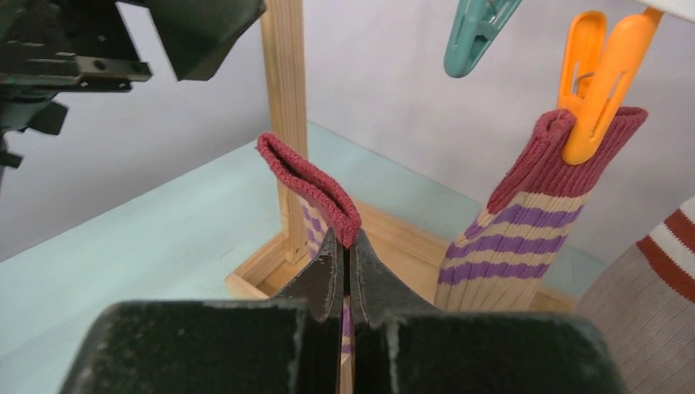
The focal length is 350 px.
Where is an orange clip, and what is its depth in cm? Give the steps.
Pixel: (594, 82)
Opposite edges: (562, 63), (626, 93)
Apparent size = sqrt((626 - 562)**2 + (93 - 63)**2) = 71 px
Physical size ~ 2.7 cm
Distance = focal length * physical size / apparent size = 350 * 2.7 / 71 = 13.3 cm
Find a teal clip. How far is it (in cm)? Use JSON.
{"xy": [475, 29], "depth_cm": 16.2}
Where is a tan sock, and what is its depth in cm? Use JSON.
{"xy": [647, 304], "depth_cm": 18.5}
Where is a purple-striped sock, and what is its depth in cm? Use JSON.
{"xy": [524, 222], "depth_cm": 17.0}
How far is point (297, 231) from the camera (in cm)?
51.5
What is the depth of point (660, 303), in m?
0.18
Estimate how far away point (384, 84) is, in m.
0.68
